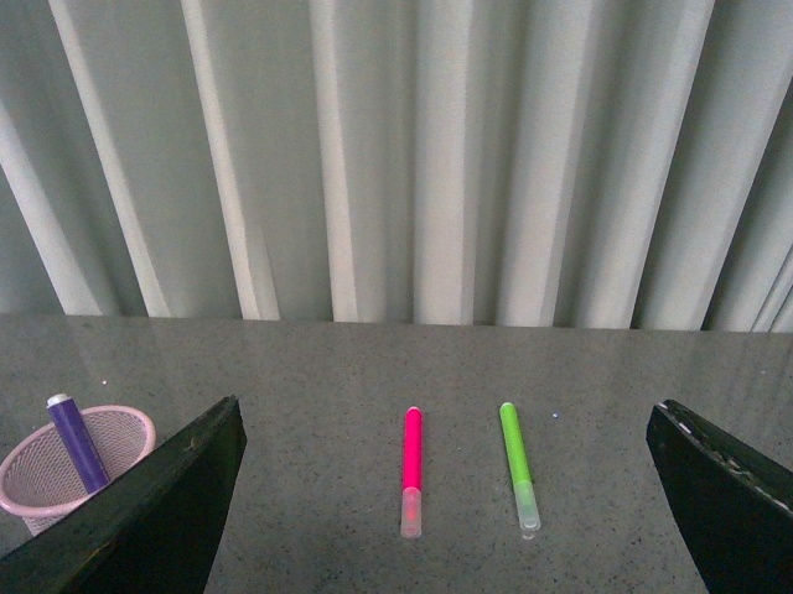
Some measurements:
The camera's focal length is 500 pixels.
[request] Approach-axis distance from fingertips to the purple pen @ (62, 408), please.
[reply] 0.183 m more.
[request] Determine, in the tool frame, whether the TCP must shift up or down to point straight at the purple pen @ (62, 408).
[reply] You'd move down.
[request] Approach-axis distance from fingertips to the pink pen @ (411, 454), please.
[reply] 0.230 m more.
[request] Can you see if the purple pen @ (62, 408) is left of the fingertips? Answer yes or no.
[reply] Yes.
